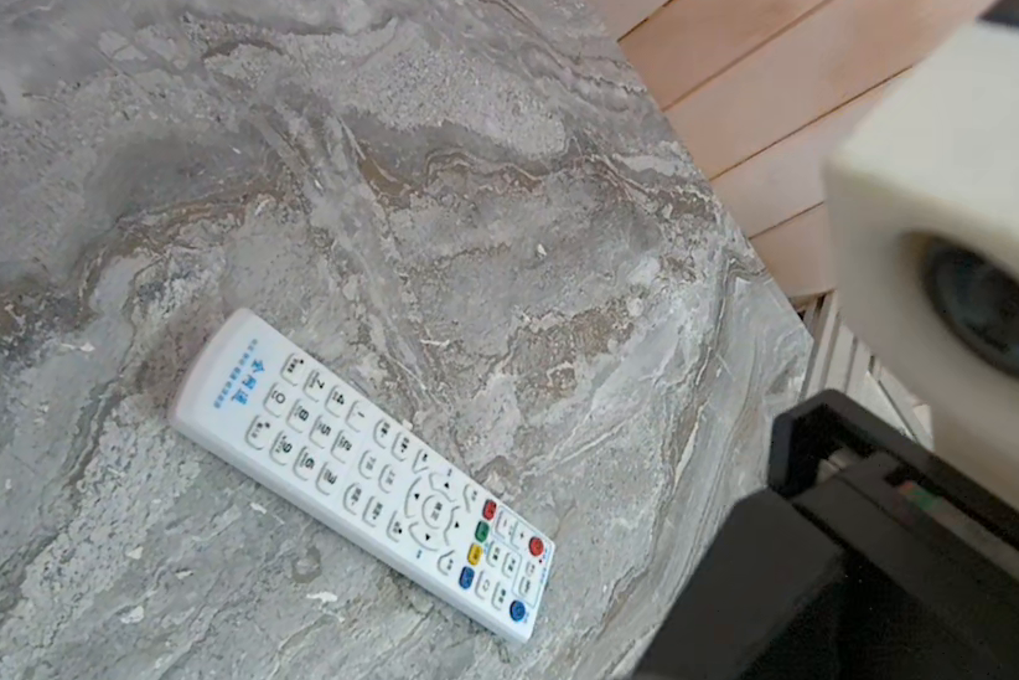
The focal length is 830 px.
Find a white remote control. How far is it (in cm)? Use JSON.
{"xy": [270, 406], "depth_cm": 31.6}
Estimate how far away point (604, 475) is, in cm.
47.4
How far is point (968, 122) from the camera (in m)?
0.08
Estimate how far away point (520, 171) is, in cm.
49.2
